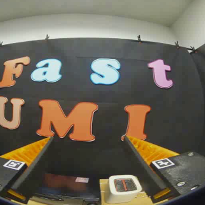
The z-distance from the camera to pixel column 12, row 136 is 77 centimetres.
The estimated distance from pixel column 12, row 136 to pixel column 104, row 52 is 105 centimetres.
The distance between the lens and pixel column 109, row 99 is 87 centimetres.
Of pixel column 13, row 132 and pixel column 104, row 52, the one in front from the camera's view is pixel column 13, row 132.
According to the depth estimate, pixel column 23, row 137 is 77 centimetres from the camera.
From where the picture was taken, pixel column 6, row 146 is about 76 centimetres away.
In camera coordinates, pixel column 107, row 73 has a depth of 92 centimetres.
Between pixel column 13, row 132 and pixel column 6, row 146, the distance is 16 centimetres.
